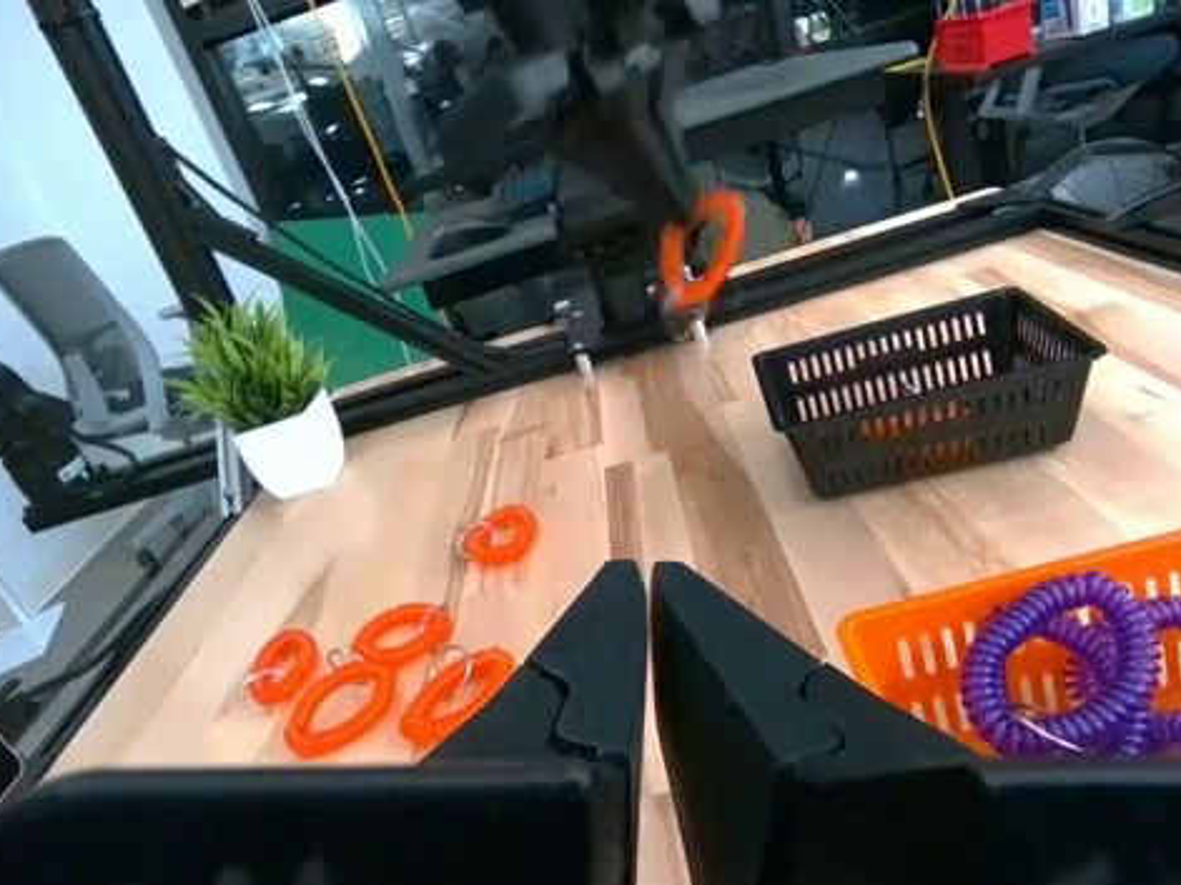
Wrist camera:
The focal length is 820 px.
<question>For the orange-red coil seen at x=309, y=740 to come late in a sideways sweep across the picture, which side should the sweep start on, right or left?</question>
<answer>right</answer>
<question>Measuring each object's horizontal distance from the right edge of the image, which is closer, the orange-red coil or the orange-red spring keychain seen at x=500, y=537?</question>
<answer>the orange-red spring keychain</answer>
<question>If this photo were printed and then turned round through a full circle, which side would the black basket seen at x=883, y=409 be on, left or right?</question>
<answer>right</answer>
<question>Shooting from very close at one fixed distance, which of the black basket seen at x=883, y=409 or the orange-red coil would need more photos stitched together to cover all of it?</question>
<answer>the black basket</answer>
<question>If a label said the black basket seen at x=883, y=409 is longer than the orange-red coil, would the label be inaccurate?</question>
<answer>no</answer>
